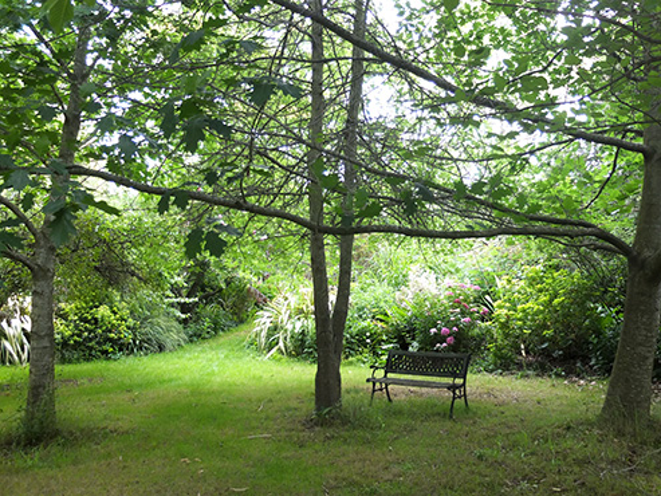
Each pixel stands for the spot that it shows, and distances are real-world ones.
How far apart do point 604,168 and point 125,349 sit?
388 inches

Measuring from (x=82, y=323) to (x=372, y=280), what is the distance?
6334 mm

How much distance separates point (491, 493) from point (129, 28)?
460cm

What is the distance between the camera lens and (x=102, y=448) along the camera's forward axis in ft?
17.6

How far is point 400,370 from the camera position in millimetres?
7644

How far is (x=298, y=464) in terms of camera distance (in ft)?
15.8

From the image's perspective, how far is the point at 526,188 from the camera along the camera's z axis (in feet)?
20.2

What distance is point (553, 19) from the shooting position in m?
5.30

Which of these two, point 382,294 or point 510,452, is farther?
point 382,294

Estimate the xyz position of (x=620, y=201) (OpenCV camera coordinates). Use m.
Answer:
(2.91, -0.46, 5.39)

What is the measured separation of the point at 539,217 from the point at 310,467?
9.42ft

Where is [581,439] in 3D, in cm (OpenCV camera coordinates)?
(226, 172, 486)

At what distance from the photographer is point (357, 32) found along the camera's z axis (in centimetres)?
604

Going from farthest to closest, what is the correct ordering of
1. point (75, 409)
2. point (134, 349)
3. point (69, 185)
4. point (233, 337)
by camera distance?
point (233, 337) > point (134, 349) > point (75, 409) > point (69, 185)

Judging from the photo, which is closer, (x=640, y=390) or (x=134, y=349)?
(x=640, y=390)

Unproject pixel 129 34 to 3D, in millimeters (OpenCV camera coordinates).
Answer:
(-2208, -2355, 6186)

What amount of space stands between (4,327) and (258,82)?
977 centimetres

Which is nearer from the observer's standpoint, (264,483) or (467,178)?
(264,483)

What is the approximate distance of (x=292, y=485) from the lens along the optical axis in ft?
14.1

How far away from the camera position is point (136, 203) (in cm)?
956

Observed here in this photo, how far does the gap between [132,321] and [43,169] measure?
926 centimetres

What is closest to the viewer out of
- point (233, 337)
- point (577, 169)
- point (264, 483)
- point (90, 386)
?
point (264, 483)

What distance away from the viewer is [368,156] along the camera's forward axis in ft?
17.0
